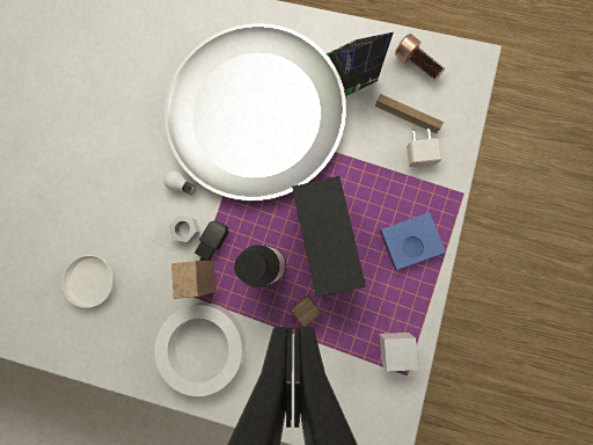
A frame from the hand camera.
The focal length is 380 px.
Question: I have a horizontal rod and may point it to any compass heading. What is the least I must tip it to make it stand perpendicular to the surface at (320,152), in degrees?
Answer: 63

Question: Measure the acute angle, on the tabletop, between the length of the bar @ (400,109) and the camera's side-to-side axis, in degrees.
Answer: 27

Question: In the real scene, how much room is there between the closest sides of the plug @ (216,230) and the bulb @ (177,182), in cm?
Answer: 4.3

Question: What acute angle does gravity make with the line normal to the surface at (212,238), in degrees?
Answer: 1

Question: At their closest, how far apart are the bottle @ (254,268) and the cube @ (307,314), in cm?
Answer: 3.7

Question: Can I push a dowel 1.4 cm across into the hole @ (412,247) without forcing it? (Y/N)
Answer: Y

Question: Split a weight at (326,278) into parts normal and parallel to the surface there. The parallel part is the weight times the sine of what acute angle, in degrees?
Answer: 0

